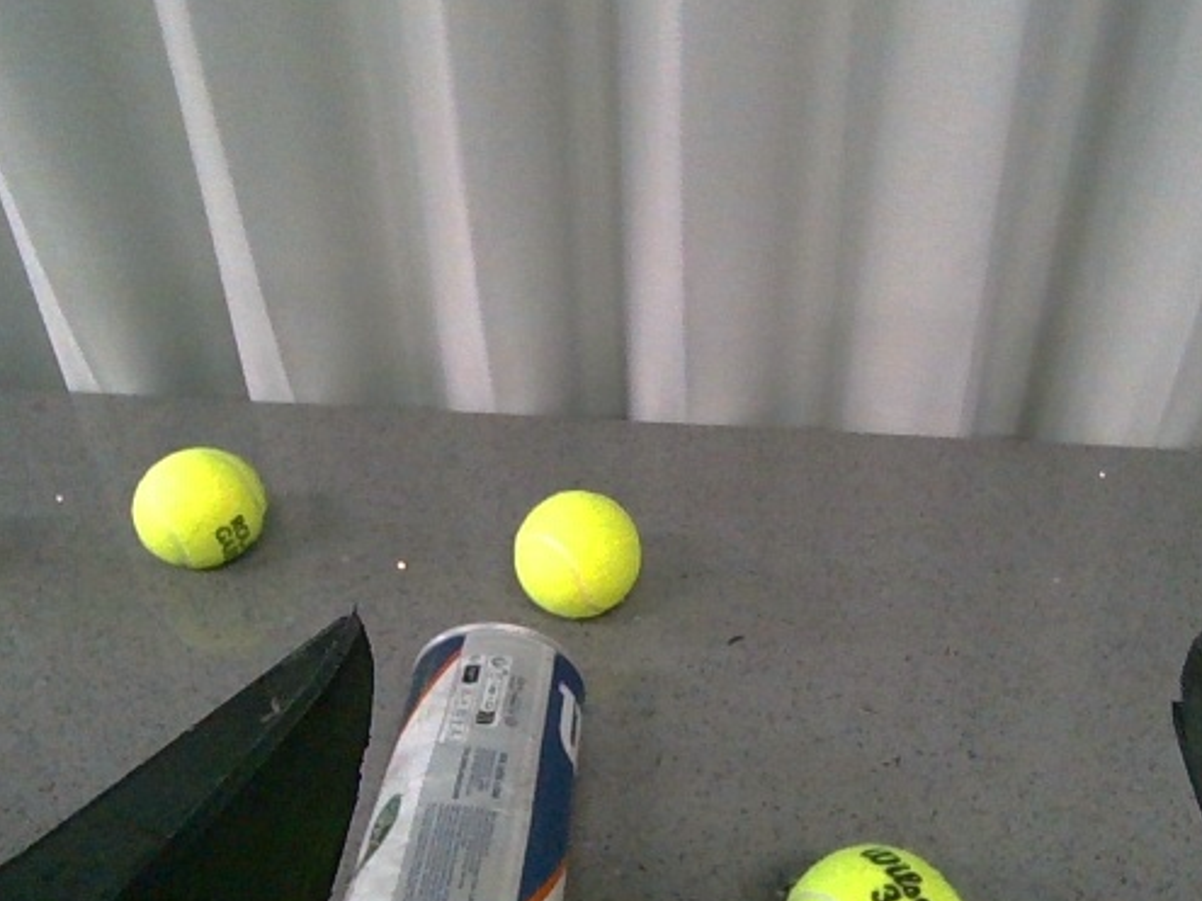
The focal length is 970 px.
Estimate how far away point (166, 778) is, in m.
0.074
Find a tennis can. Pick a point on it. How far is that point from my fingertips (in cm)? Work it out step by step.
Where the fingertips would meet: pixel (756, 651), depth ≈ 10.0 cm
Tennis can: pixel (469, 836), depth ≈ 33.3 cm
Forward = object depth - fingertip depth = 33.3 - 10.0 = 23.3 cm
Right of the fingertips ≈ -8.1 cm
Down from the fingertips ≈ 11.6 cm
Distance = sqrt(forward^2 + right^2 + down^2) = sqrt(23.3^2 + (-8.1)^2 + 11.6^2) = 27.3 cm
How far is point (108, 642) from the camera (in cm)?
51.3
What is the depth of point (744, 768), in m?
0.444
